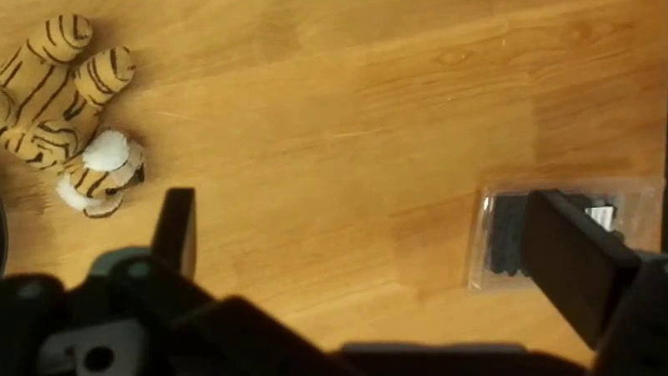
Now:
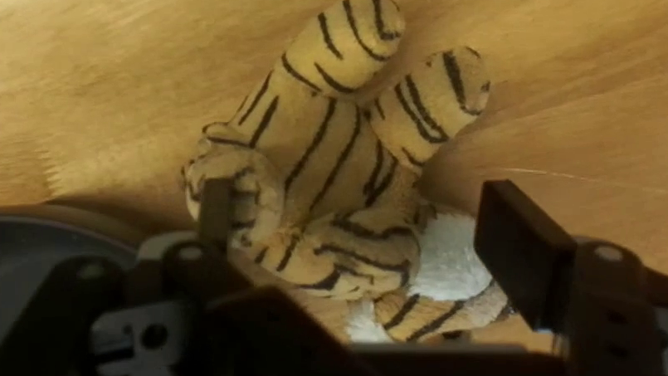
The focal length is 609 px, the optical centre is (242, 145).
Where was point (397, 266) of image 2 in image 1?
[62, 145]
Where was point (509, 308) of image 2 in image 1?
[137, 177]
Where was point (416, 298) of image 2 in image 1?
[88, 170]
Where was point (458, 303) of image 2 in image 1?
[106, 172]
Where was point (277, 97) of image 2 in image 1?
[21, 62]
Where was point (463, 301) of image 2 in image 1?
[109, 171]
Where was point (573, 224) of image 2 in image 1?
[193, 145]
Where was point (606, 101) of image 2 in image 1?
[211, 81]
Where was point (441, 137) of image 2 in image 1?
[109, 91]
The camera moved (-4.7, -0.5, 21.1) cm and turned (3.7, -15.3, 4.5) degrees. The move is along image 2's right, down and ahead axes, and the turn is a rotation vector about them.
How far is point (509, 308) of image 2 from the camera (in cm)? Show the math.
Same point in image 1: (137, 177)
Lens distortion: small
With the camera's turn undone = (137, 177) rotated by (-3.7, 15.3, -4.5) degrees = (305, 218)
Shift in x = 305 - 509 = -204 px
Pixels from centre = 305 - 242 = 63 px
Depth = (focal length · move right - pixels from centre · move ahead) / shift = (609 · (-4.7) - 63 · 21.1) / (-204) = (-2862.3 - 1329.3) / (-204) = -4191.6 / (-204) = 20.5 cm
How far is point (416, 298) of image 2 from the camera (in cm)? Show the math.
Same point in image 1: (88, 170)
Lens distortion: small
With the camera's turn undone = (88, 170) rotated by (-3.7, 15.3, -4.5) degrees = (257, 214)
Shift in x = 257 - 416 = -159 px
Pixels from centre = 257 - 242 = 15 px
Depth = (focal length · move right - pixels from centre · move ahead) / shift = (609 · (-4.7) - 15 · 21.1) / (-159) = (-2862.3 - 316.5) / (-159) = -3178.8 / (-159) = 20.0 cm
